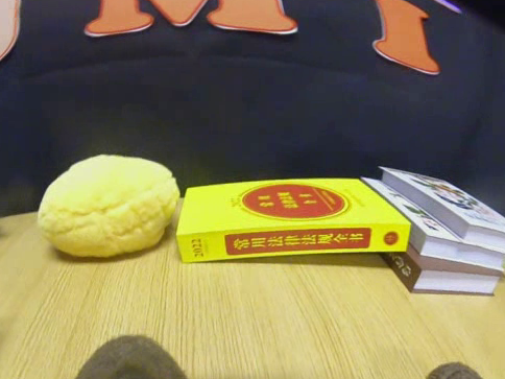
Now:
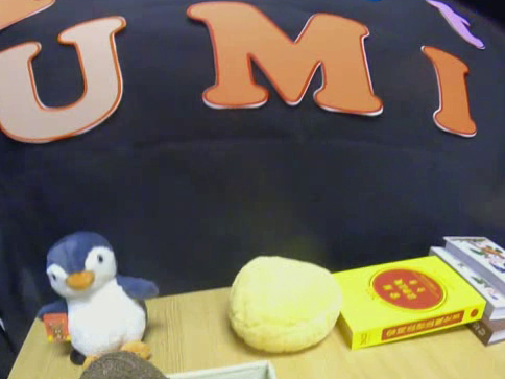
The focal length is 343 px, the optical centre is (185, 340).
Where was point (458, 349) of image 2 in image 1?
[360, 286]
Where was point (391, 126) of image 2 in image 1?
[312, 47]
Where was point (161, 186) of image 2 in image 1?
[43, 109]
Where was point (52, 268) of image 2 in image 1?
out of view
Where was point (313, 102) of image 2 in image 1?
[206, 23]
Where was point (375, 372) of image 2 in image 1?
[197, 290]
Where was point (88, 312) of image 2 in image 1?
out of view
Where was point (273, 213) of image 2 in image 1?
[158, 131]
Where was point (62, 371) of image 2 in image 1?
out of view
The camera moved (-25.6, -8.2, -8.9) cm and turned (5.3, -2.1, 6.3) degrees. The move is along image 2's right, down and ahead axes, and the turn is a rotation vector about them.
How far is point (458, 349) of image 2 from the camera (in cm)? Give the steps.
In image 1: (360, 286)
Lens distortion: too large to triangulate
Estimated depth ≈ 44.4 cm
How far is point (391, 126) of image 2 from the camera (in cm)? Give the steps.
In image 1: (312, 47)
Lens distortion: too large to triangulate
Estimated depth ≈ 47.9 cm
